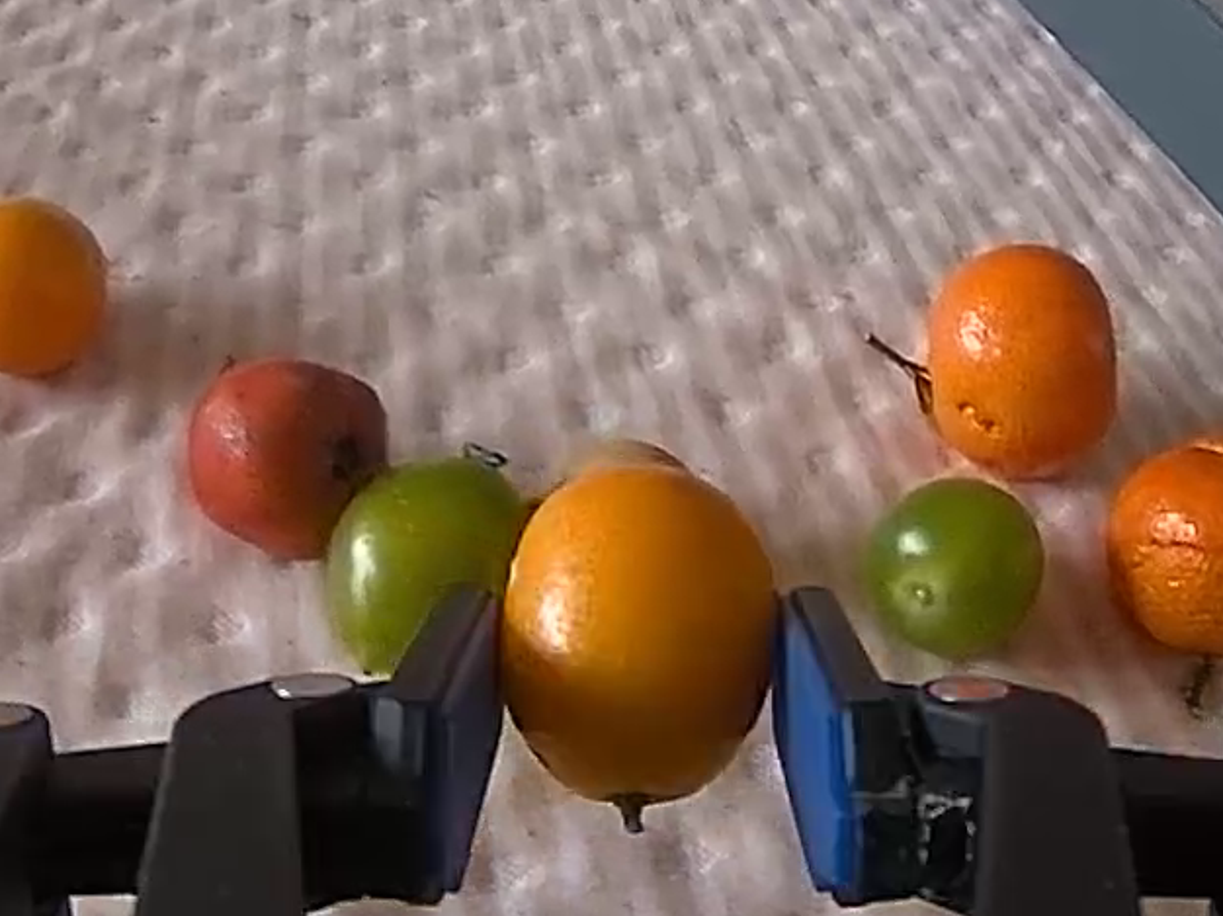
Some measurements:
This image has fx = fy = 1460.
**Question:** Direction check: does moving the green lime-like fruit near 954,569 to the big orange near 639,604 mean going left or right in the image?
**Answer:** left

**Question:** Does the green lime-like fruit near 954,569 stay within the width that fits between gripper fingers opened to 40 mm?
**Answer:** yep

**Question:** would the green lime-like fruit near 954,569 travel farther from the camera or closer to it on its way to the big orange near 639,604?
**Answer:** closer

